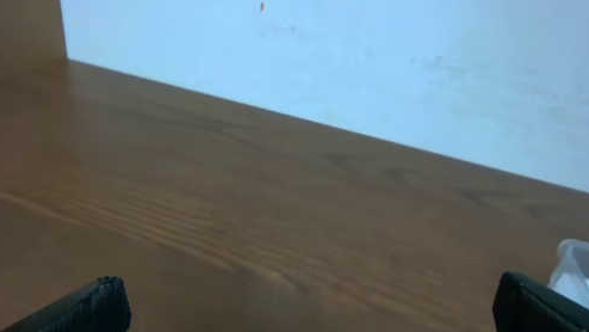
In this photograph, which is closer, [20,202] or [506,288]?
[506,288]

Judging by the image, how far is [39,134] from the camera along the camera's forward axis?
1.667 feet

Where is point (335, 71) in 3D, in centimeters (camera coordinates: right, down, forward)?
(6.5, -15.1, 61.1)

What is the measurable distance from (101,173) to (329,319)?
1.023 feet

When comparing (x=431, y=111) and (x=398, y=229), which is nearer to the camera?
(x=398, y=229)

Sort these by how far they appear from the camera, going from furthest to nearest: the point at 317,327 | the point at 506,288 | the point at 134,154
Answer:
the point at 134,154, the point at 317,327, the point at 506,288

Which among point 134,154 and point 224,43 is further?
point 224,43

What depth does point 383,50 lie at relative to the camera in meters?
0.579

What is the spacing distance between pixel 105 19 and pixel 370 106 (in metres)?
0.472

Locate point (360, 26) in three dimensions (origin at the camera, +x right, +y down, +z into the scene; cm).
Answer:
(9.9, -20.7, 57.0)

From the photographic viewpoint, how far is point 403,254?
43.2 cm

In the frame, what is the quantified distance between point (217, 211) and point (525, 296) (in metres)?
0.383

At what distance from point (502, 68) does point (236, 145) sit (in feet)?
1.326

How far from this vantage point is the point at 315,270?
0.393 metres

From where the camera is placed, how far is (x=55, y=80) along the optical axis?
637mm

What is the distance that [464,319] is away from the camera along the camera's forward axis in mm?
372

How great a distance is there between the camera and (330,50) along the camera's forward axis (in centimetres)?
59.7

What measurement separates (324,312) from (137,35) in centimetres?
55.1

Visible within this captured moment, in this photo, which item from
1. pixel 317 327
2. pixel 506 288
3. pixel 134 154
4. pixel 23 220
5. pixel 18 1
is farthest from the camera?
pixel 18 1

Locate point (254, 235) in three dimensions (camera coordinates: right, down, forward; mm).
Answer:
(-43, 75, 419)

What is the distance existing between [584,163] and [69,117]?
2.570 feet

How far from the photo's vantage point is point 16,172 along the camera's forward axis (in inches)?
17.32

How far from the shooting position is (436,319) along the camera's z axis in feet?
1.204
